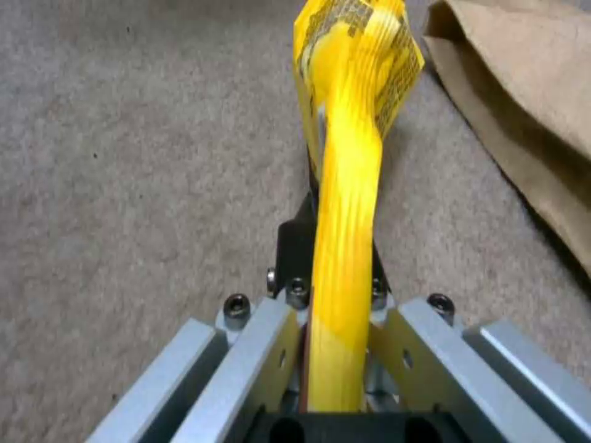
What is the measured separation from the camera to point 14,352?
0.115 meters

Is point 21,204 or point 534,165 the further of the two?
point 534,165

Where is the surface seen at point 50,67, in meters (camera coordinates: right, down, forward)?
(-0.152, -0.072, 0.183)

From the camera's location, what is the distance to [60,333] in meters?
0.119

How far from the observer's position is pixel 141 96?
0.181 metres

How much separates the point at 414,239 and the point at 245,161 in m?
0.098

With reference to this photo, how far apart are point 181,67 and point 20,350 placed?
0.144 meters

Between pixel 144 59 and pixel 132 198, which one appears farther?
pixel 144 59

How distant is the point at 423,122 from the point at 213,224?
15.0 centimetres

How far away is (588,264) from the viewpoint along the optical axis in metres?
0.148

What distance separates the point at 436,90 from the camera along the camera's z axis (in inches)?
8.75

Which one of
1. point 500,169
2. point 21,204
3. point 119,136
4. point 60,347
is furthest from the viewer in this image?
point 500,169

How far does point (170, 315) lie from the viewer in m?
0.127

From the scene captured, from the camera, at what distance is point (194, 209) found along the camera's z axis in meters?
0.151

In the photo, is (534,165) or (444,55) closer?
(534,165)

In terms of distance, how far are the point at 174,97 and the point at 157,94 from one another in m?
0.011

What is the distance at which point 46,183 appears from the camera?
0.485ft

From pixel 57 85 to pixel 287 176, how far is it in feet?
0.477

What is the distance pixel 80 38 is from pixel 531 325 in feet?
0.973

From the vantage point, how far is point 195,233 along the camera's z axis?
0.477ft

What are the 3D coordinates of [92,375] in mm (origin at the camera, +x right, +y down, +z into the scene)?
(-79, 45, 114)

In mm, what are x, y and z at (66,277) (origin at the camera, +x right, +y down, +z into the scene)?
(-100, 18, 129)

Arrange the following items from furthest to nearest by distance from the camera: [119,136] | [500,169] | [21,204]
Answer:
1. [500,169]
2. [119,136]
3. [21,204]
